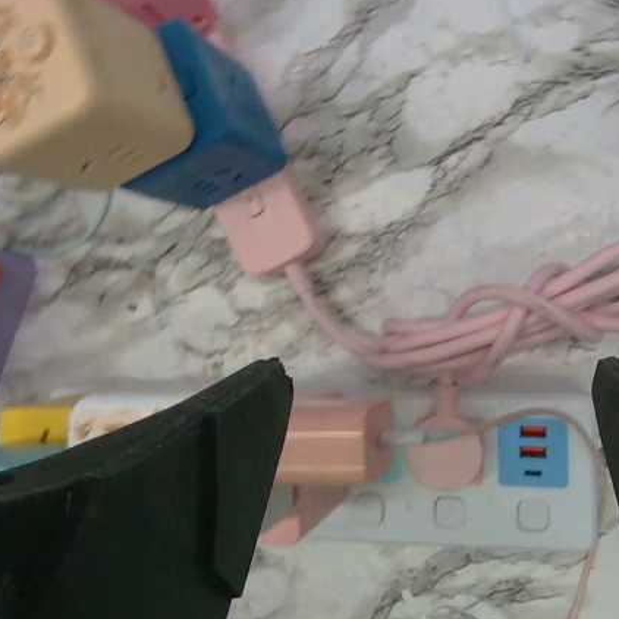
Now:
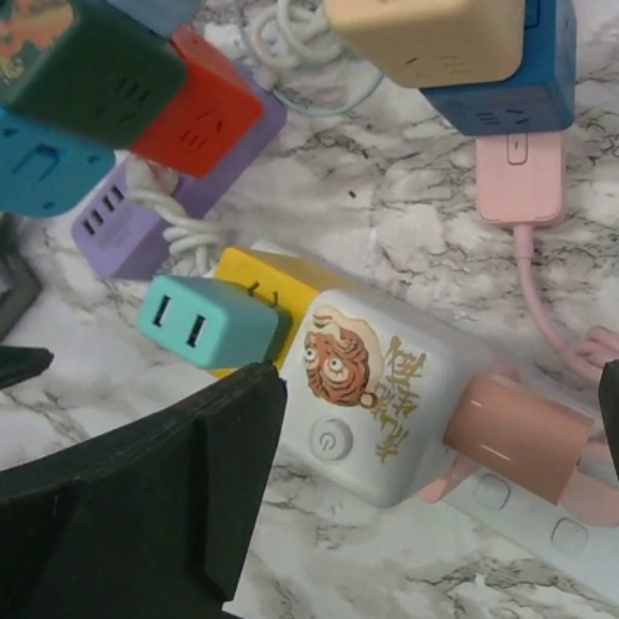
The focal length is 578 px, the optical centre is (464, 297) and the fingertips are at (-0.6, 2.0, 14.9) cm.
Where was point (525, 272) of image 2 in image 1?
[311, 304]
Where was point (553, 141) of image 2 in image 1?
[280, 182]
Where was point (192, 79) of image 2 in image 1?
out of view
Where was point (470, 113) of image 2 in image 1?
[187, 190]
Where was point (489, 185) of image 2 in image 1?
[243, 244]
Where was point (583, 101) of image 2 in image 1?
[296, 138]
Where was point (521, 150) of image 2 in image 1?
[255, 201]
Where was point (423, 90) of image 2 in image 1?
[125, 187]
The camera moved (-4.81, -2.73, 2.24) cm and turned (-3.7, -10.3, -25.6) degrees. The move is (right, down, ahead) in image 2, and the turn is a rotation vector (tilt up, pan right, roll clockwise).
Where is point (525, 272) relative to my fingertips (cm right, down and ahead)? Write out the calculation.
Same point in image 1: (311, 304)
Lens distortion: small
Corrected for the turn = (311, 304) rotated by (3.7, 10.3, 25.6) degrees = (434, 225)
Disparity in x = 434 - 525 = -91 px
Pixels from centre = 434 - 464 = -30 px
Depth = (focal length · move right - pixels from centre · move ahead) / disparity = (578 · (-4.81) - (-30) · 2.24) / (-91) = (-2780.18 - (-67.2)) / (-91) = -2712.98 / (-91) = 29.8 cm
Right of the camera = (x - centre x) · depth / focal length = (525 - 464) · 29.8 / 578 = 3.1 cm
Down from the camera = (y - centre y) · depth / focal length = (272 - 297) · 29.8 / 578 = -1.3 cm
Offset = (right, down, depth) - fingertips = (3.1, -1.3, 29.8) - (-0.6, 2.0, 14.9) = (3.7, -3.3, 14.9) cm
Is that point where the fingertips would close? no
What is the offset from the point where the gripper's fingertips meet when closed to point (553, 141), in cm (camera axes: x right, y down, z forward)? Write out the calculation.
Same point in image 1: (280, 182)
Lens distortion: small
Corrected for the turn = (280, 182) rotated by (3.7, 10.3, 25.6) degrees = (458, 103)
Disparity in x = 458 - 553 = -95 px
Pixels from centre = 458 - 464 = -6 px
Depth = (focal length · move right - pixels from centre · move ahead) / disparity = (578 · (-4.81) - (-6) · 2.24) / (-95) = (-2780.18 - (-13.44)) / (-95) = -2766.74 / (-95) = 29.1 cm
Right of the camera = (x - centre x) · depth / focal length = (553 - 464) · 29.1 / 578 = 4.5 cm
Down from the camera = (y - centre y) · depth / focal length = (141 - 297) · 29.1 / 578 = -7.9 cm
Offset = (right, down, depth) - fingertips = (4.5, -7.9, 29.1) - (-0.6, 2.0, 14.9) = (5.1, -9.9, 14.2) cm
Is that point where the fingertips would close? no
